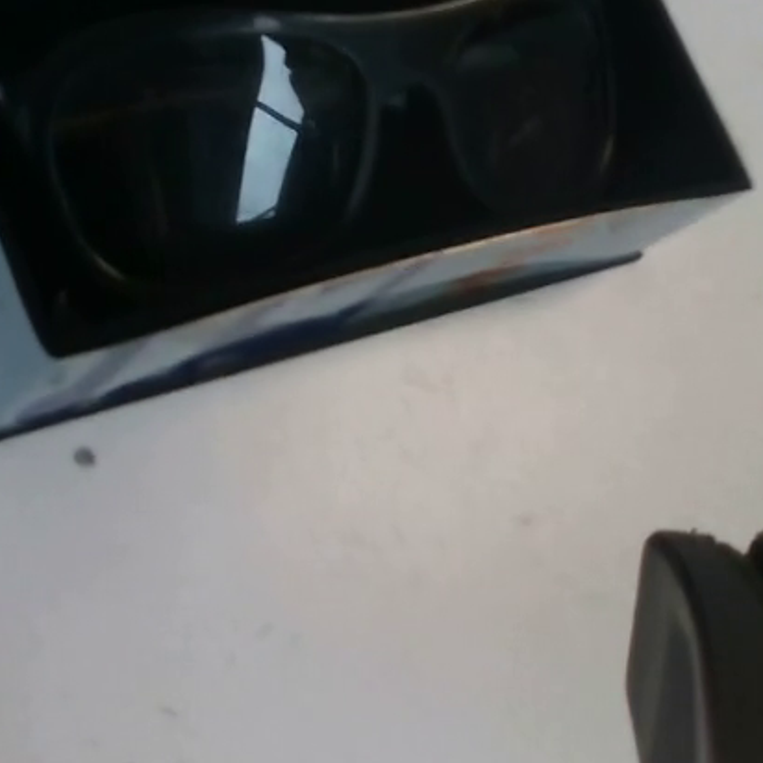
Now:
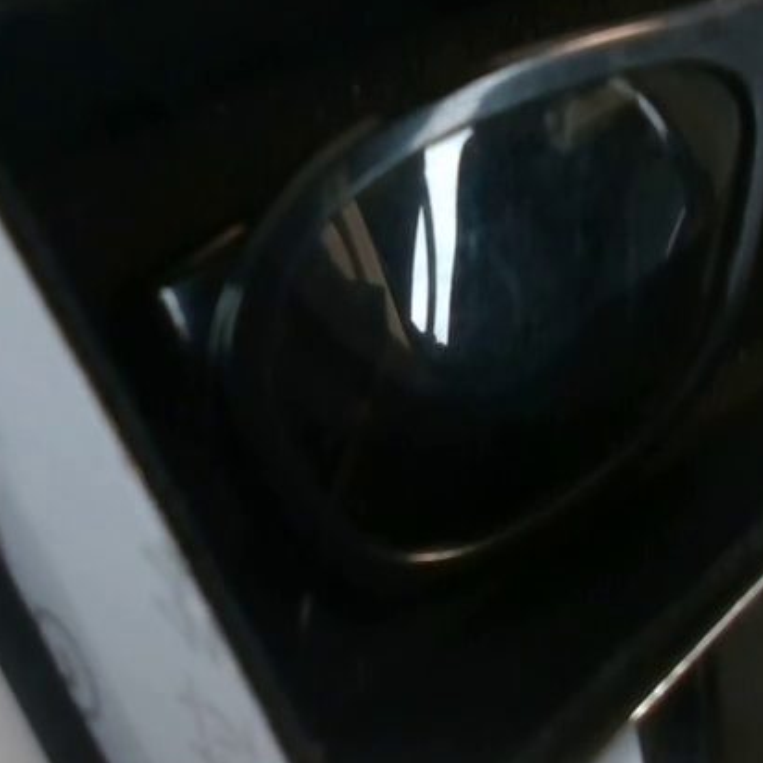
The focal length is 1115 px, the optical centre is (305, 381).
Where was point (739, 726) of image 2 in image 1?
on the gripper
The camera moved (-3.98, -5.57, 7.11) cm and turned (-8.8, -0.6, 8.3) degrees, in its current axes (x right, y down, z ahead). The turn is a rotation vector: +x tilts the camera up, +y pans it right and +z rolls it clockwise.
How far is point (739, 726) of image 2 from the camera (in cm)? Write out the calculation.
In image 1: it moves with the camera, so can't triangulate
Depth by eye ≈ 7.5 cm
